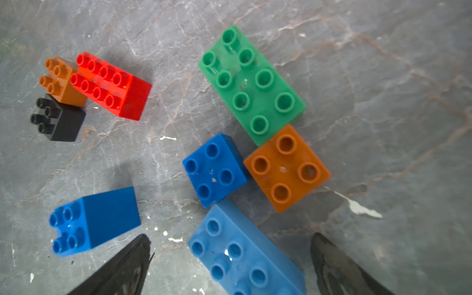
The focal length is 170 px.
i wonder if the small blue square brick at pixel 91,220 is wider than 0.6 in
a. No
b. Yes
b.
need distance the orange square brick at pixel 287,170 to the small blue square brick at pixel 91,220
a. 10 in
b. 5 in
b.
I'd like the distance from the camera to the orange square brick at pixel 287,170.
a. 2 in
b. 3 in
b.
From this vantage point, how far off is the small blue square brick at pixel 91,220?
a. 8 in
b. 4 in
c. 15 in
b.
